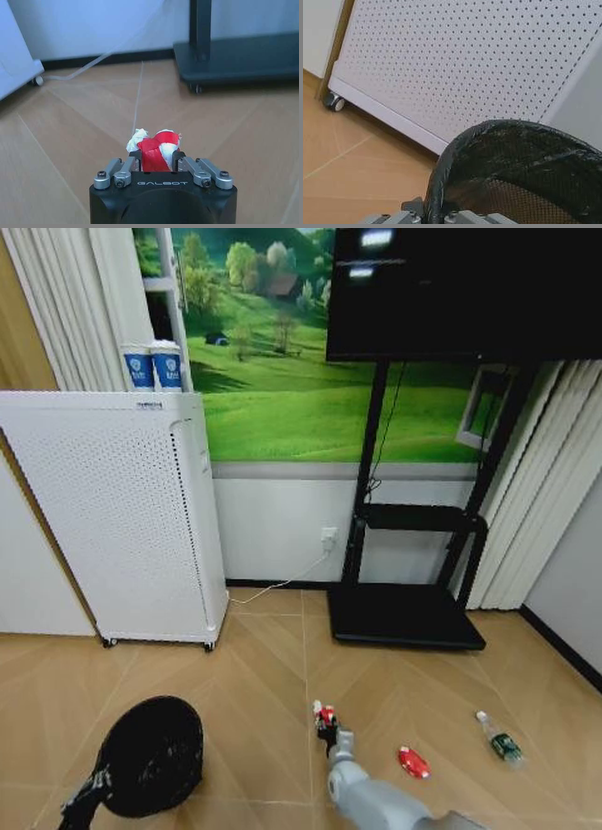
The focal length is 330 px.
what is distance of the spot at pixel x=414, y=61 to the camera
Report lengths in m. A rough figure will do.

Approximately 0.78 m.

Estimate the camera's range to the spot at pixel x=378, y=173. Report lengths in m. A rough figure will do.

Approximately 0.75 m.

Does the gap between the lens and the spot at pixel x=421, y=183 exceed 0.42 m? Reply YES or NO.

YES.

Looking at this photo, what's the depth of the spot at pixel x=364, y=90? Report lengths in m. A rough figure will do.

Approximately 0.85 m.

